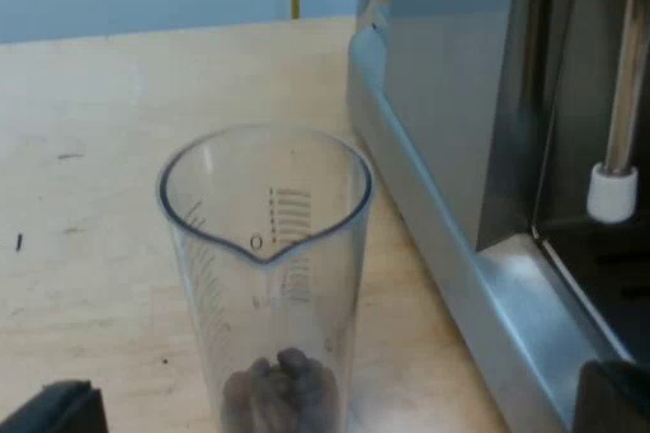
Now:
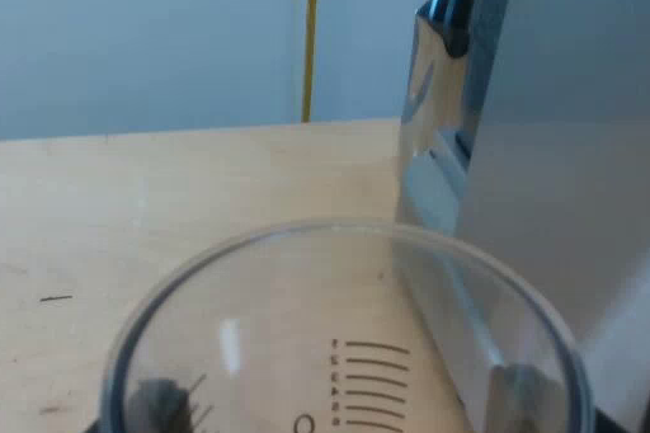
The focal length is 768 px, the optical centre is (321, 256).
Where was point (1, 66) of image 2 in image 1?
[10, 2]
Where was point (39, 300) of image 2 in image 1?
[57, 158]
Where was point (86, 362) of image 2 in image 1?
[97, 199]
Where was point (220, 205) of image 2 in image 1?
[204, 87]
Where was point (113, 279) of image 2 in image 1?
[116, 143]
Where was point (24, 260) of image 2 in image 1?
[43, 131]
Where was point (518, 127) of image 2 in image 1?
out of view
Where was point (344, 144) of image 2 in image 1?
[313, 37]
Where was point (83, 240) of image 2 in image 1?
[90, 115]
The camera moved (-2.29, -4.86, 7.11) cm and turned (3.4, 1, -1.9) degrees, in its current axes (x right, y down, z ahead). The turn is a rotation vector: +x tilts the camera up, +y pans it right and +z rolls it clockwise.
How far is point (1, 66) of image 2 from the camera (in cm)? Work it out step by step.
Match in image 1: (10, 2)
Lens distortion: small
With the camera's turn undone = (10, 2) rotated by (-3.4, -1, 1.9) degrees = (8, 40)
Shift in y = 40 - 66 = -26 px
Pixels from centre = 40 - 256 = -216 px
Depth = (focal length * move down - pixels from centre * move ahead) / shift = (768 * (-4.86) - (-216) * 7.11) / (-26) = (-3732.48 - (-1535.76)) / (-26) = -2196.72 / (-26) = 84.5 cm
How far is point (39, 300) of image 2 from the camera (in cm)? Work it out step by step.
Match in image 1: (57, 158)
Lens distortion: small
With the camera's turn undone = (57, 158) rotated by (-3.4, -1, 1.9) degrees = (46, 195)
Shift in y = 195 - 300 = -105 px
Pixels from centre = 195 - 256 = -61 px
Depth = (focal length * move down - pixels from centre * move ahead) / shift = (768 * (-4.86) - (-61) * 7.11) / (-105) = (-3732.48 - (-433.71)) / (-105) = -3298.77 / (-105) = 31.4 cm
